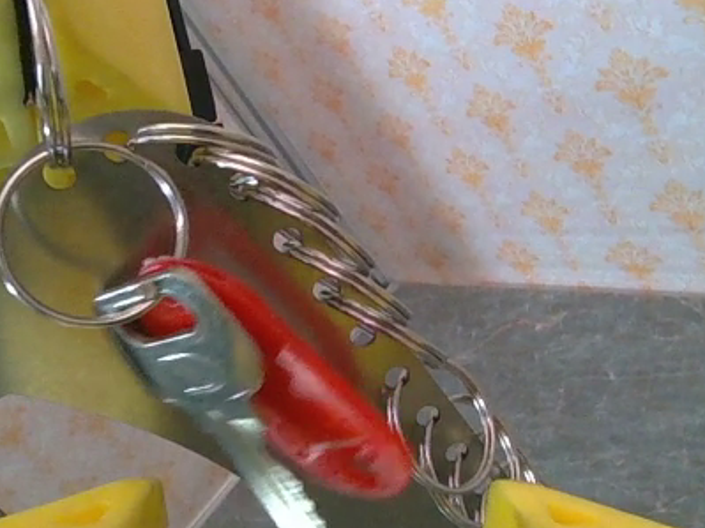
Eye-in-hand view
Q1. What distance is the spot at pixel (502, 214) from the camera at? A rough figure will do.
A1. 744 mm

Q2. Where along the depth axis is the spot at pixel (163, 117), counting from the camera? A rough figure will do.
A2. 97 mm

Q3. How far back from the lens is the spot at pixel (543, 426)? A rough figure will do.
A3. 617 mm

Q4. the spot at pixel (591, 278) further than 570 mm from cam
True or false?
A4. True

